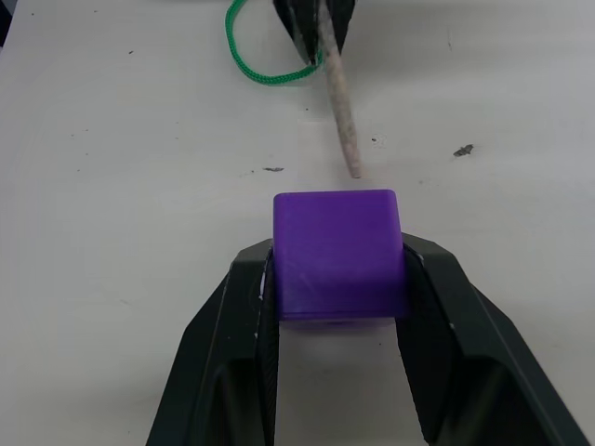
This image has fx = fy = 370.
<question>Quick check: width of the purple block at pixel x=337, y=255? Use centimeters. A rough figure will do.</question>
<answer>Close to 3 centimeters.</answer>
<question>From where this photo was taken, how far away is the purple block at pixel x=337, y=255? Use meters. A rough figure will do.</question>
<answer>0.08 meters.</answer>
